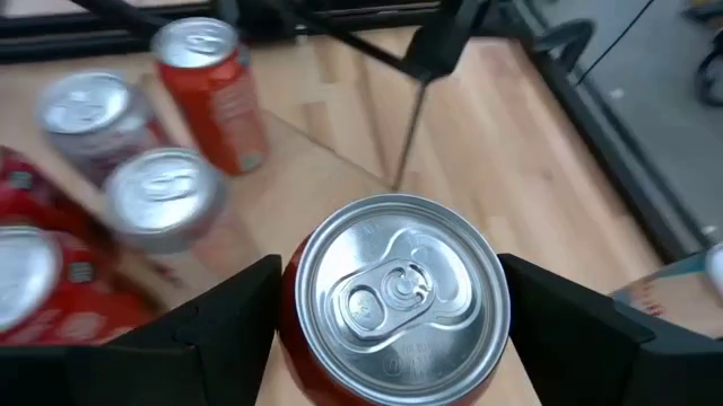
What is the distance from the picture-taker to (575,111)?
1.488ft

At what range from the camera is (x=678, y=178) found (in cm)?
145.8

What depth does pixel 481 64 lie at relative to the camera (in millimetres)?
511

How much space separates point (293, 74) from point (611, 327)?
48.4 cm

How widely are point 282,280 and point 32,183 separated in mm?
208

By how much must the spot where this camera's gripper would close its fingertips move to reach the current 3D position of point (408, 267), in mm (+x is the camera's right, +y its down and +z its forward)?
(2, -3, -20)

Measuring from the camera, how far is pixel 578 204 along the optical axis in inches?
15.68

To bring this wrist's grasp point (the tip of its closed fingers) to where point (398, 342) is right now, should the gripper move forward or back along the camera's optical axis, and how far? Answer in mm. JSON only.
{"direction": "back", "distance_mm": 27}

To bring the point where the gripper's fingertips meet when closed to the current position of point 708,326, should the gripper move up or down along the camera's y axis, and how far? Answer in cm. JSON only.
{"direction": "down", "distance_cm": 5.9}

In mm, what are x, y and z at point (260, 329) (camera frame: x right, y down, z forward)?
(-23, 30, 86)

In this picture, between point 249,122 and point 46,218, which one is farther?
point 249,122

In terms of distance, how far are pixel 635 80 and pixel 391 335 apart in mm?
2224

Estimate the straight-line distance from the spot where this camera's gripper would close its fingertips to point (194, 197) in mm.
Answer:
131

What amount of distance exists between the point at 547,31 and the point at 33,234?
1.926ft

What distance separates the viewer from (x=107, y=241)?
0.292m

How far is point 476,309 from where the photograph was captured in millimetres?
87

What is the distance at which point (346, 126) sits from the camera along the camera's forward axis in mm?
442

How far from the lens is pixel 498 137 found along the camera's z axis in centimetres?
44.4

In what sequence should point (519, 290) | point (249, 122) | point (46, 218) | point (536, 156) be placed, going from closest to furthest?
point (519, 290) < point (46, 218) < point (249, 122) < point (536, 156)

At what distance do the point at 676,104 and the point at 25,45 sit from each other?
7.435 ft

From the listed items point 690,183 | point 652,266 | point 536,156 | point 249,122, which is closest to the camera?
point 249,122

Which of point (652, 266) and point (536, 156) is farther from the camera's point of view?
point (536, 156)

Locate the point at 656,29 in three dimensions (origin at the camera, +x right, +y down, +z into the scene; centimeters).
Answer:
(161.8, -95.1, 196.9)

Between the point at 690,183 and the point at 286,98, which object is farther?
the point at 690,183

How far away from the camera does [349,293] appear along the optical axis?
8.6 cm

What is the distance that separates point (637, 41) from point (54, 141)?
251.4 cm

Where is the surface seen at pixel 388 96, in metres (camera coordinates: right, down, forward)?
(0.038, -0.140, 0.473)
